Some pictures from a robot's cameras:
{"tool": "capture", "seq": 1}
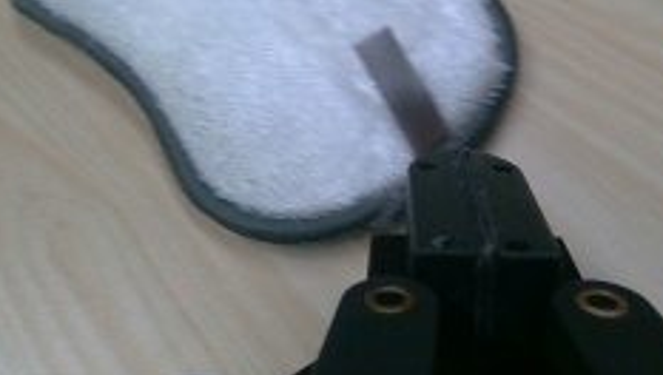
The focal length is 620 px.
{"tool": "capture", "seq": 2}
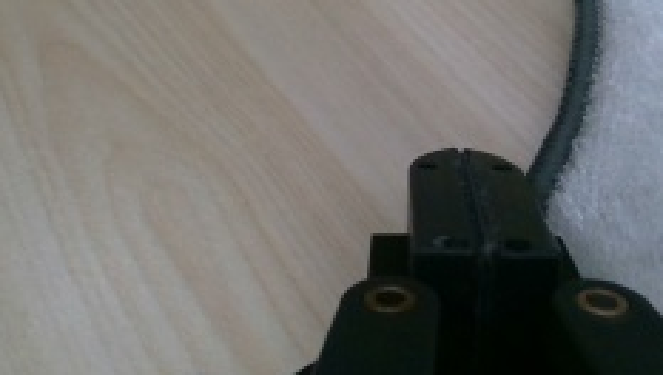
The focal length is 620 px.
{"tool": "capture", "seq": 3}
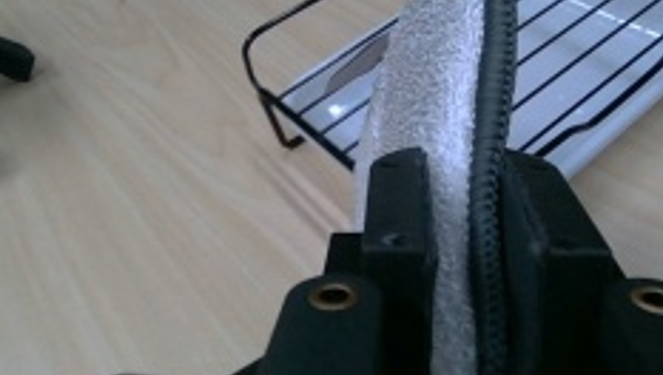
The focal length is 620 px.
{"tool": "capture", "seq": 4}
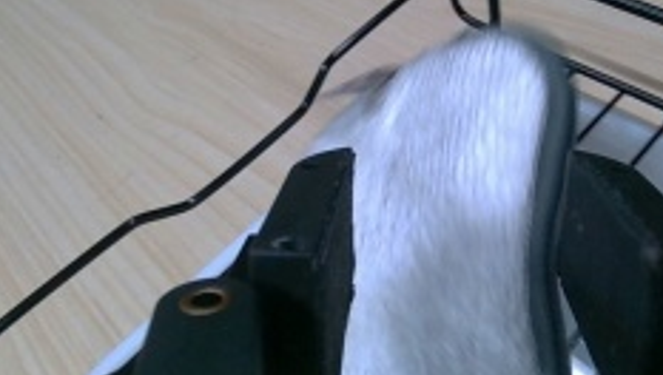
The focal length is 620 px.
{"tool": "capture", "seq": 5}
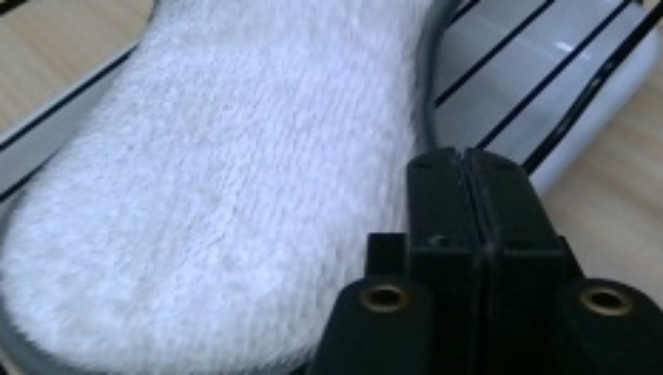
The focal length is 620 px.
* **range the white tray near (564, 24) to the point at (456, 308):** 14.6 centimeters
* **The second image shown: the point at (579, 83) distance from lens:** 12.5 centimeters
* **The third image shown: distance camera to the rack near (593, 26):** 30.9 centimeters
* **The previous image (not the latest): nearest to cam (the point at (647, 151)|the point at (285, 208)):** the point at (285, 208)
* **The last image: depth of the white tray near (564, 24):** 19.2 centimeters
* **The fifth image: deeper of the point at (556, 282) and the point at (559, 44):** the point at (559, 44)
